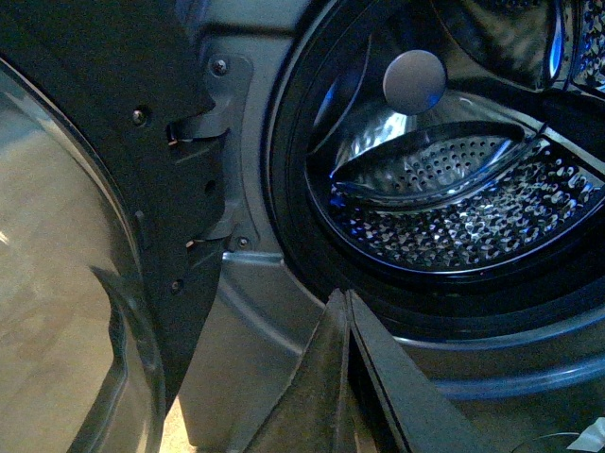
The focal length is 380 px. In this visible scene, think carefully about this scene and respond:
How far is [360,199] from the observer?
2.598 ft

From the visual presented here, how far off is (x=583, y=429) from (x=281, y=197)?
0.472 m

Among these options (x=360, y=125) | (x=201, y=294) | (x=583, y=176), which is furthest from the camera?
(x=360, y=125)

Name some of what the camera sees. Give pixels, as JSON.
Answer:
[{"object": "glass door", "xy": [57, 284]}]

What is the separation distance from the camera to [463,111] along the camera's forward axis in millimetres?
704

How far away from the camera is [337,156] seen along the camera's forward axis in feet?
2.494

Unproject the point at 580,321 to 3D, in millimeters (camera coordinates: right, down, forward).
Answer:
(281, 90, 377)

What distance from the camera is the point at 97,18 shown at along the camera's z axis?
0.166m

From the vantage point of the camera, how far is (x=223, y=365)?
1.343ft

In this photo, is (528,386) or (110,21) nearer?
(110,21)

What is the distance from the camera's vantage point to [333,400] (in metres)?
0.064

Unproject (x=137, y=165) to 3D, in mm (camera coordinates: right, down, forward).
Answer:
(-90, -37, 206)

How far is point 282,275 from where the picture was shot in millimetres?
355

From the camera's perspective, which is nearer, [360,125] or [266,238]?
[266,238]

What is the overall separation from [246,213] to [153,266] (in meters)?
0.104

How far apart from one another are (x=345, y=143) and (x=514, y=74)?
31.9 cm

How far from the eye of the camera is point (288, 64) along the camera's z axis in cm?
25.6

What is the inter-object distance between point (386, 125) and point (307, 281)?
46.6 centimetres
